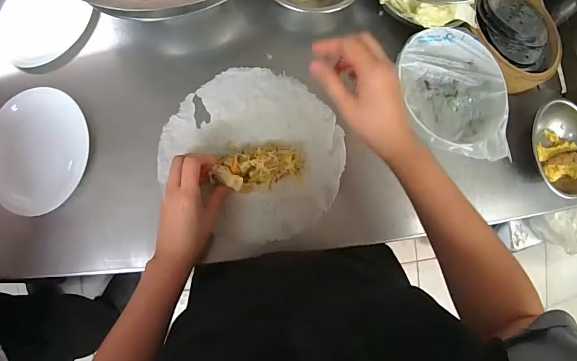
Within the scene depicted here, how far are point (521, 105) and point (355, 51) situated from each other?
1.234ft

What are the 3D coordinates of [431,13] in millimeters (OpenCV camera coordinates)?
(196, -225, 495)

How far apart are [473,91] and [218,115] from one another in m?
0.353

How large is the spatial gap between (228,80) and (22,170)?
32.4cm

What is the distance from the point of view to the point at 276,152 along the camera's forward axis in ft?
1.713

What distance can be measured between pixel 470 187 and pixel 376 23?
0.982 ft

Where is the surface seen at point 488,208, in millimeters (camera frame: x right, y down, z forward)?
(305, 41, 566)

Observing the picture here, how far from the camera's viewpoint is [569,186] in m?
0.561

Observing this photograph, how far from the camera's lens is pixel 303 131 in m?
0.548

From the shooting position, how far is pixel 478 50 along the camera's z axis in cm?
51.1

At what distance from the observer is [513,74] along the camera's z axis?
52.1 cm

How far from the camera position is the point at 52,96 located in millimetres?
504

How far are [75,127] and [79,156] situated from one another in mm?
41

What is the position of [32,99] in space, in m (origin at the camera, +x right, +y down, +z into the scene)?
(-0.369, -0.121, 0.500)

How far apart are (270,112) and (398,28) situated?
276 mm

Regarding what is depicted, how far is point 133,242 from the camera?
0.542m

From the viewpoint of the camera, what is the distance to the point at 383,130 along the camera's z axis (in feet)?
1.267

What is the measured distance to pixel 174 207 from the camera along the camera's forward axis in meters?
0.452
